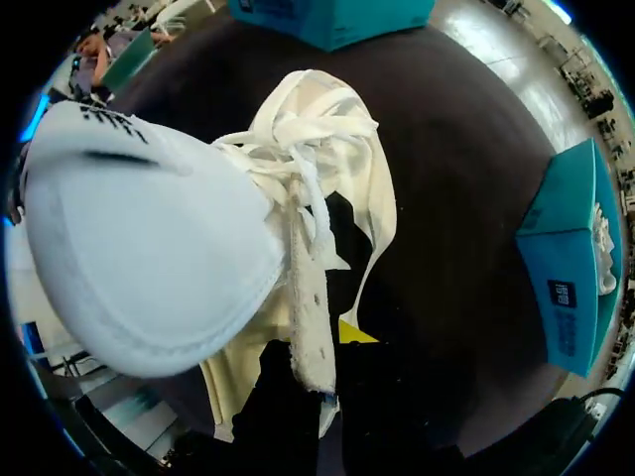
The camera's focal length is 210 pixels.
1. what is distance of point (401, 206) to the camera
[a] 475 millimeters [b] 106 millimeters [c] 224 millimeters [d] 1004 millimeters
c
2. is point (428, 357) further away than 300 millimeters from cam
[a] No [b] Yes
a
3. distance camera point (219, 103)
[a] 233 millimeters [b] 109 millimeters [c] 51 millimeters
a
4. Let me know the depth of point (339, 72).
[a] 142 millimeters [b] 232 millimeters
b
